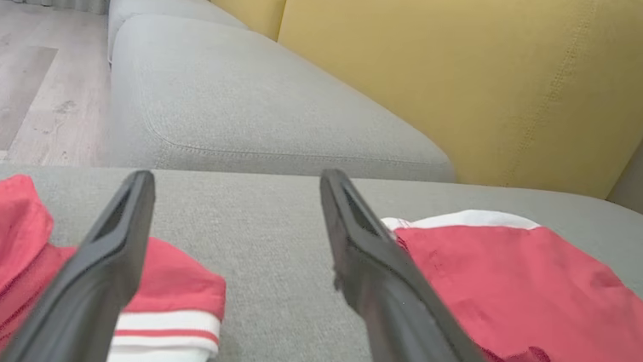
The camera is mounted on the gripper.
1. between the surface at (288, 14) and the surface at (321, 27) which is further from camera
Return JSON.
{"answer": "surface at (288, 14)"}
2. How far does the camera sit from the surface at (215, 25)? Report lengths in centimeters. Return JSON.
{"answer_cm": 136.3}
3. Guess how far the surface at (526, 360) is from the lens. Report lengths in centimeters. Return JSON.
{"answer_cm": 23.8}
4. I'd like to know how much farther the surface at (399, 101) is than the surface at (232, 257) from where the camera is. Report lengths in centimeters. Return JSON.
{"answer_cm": 71.4}
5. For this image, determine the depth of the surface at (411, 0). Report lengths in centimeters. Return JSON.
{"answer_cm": 98.6}
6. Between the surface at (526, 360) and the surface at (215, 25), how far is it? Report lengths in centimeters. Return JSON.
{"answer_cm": 136.8}
